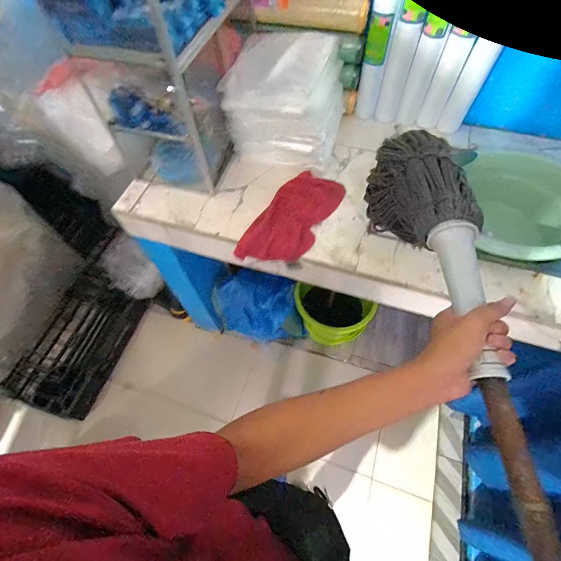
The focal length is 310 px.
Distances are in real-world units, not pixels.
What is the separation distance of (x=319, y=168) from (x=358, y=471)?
1.11 meters

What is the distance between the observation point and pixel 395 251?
71.8 centimetres

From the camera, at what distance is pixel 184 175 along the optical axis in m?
0.80

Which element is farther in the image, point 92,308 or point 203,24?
point 92,308

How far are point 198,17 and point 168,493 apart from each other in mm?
727

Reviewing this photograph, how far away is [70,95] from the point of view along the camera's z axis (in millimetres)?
730

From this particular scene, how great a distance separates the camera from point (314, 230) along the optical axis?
74.5cm

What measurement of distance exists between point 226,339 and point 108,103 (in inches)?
40.28

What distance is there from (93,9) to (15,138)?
42.51 inches

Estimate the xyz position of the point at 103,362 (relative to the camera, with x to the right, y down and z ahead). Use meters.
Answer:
(-0.778, 0.359, 1.380)

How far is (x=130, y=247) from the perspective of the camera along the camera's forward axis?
1.33 m

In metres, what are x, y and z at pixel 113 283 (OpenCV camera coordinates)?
(-0.728, 0.013, 1.373)

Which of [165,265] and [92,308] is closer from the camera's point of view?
[165,265]

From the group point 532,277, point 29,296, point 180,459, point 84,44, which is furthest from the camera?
point 29,296

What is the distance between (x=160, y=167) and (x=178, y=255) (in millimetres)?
402

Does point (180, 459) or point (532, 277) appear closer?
point (180, 459)

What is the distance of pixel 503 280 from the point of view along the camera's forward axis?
65.0cm

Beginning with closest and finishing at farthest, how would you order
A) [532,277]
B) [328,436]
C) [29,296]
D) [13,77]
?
[328,436], [532,277], [13,77], [29,296]

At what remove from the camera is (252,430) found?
350 millimetres

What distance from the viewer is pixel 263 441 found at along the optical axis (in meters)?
0.34

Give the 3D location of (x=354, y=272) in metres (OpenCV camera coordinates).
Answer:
(0.164, -0.019, 0.701)

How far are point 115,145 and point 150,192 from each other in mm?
134

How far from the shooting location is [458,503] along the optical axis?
1.14 m
